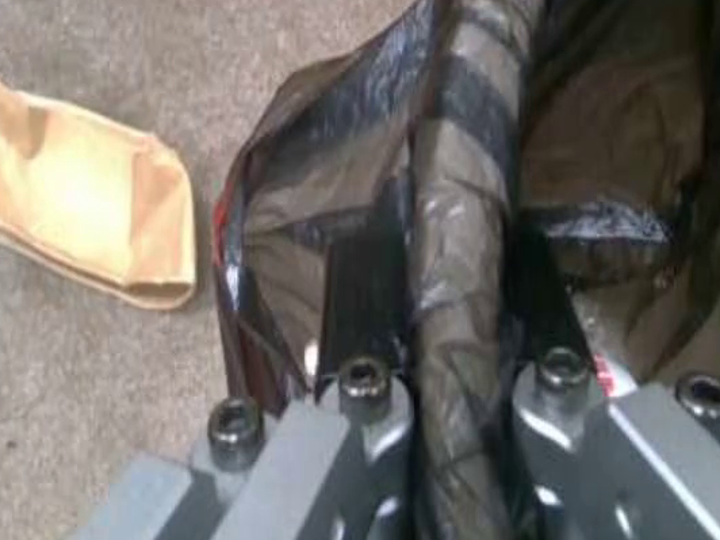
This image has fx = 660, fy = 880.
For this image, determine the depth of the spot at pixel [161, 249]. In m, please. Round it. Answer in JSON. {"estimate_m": 0.46}
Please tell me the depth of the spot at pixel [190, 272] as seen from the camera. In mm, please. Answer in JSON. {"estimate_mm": 458}
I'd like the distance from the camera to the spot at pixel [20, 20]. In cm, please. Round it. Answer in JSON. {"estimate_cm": 57}
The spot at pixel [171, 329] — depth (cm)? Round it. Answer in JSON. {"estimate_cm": 48}
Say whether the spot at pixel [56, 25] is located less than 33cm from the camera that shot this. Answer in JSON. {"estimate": false}
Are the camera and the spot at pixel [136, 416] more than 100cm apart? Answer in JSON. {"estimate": false}
